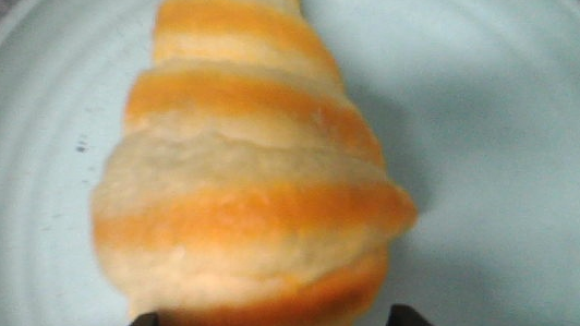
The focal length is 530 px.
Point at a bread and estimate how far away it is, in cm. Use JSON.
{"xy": [246, 204], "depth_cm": 12.0}
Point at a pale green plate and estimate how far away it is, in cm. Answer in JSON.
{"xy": [503, 151], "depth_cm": 17.5}
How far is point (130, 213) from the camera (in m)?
0.128
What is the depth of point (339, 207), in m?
0.126
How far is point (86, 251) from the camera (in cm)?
17.1
